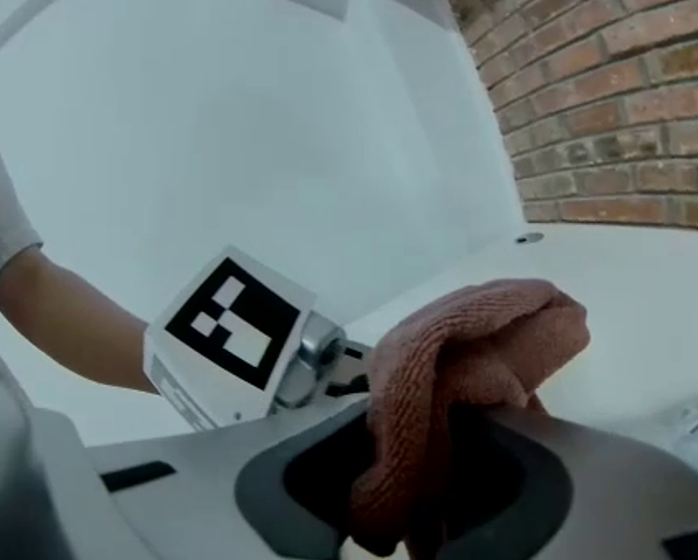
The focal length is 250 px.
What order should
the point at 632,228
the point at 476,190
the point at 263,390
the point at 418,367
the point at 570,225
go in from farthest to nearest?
the point at 476,190 → the point at 570,225 → the point at 632,228 → the point at 263,390 → the point at 418,367

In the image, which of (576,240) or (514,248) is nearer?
(576,240)

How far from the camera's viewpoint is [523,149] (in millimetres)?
450

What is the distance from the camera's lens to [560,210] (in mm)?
429

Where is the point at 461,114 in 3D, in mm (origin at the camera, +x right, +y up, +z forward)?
(252, 400, 488)

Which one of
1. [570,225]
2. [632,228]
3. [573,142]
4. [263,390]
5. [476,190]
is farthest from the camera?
[476,190]

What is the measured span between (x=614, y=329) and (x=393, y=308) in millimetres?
362

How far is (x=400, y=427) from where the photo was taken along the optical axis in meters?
0.073

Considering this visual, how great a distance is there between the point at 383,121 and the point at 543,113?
353mm

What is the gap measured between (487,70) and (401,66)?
8.26 inches

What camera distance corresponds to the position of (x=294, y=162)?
1.836ft

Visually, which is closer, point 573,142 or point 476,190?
point 573,142

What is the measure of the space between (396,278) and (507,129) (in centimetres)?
46.0

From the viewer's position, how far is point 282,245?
0.595 meters

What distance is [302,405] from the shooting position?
134 millimetres

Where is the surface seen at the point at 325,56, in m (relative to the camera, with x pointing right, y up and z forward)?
(-0.083, 0.546, 0.503)

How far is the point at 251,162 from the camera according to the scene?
563 mm

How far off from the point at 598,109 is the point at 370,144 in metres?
0.469

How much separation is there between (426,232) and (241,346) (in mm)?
506

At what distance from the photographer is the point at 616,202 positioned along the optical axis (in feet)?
0.951

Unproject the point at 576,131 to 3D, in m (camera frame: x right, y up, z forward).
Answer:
(0.419, 0.291, 0.307)

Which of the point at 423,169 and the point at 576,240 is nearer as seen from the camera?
the point at 576,240

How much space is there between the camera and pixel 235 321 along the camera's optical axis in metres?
0.118
